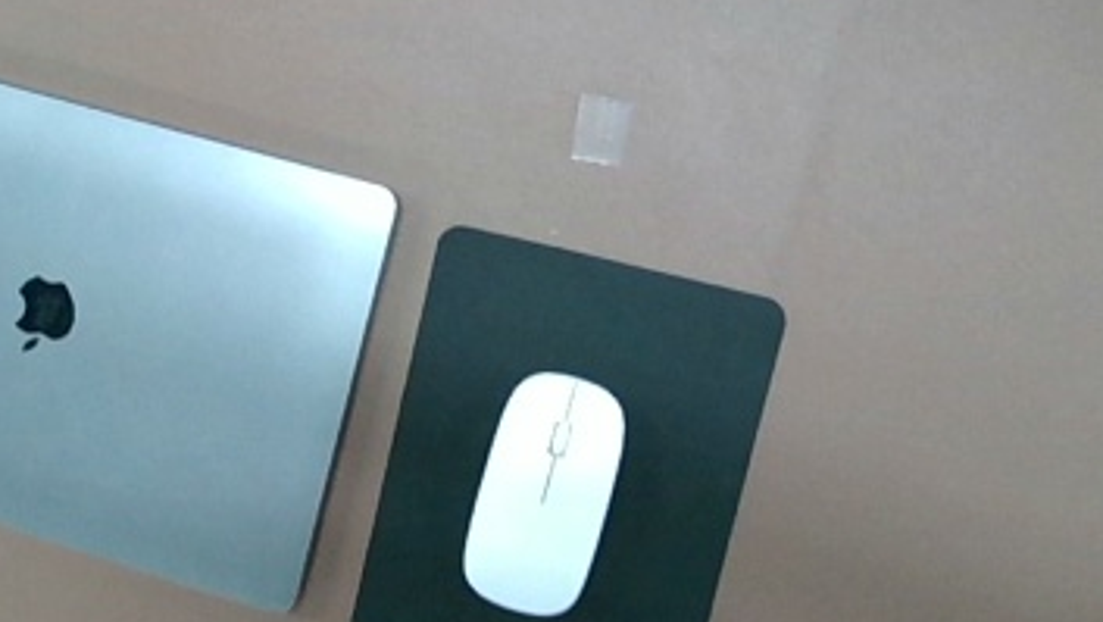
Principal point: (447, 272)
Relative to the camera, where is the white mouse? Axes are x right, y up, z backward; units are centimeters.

5.1, -7.7, -56.0

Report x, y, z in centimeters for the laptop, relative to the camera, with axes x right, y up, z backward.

-18.1, -2.4, -58.6

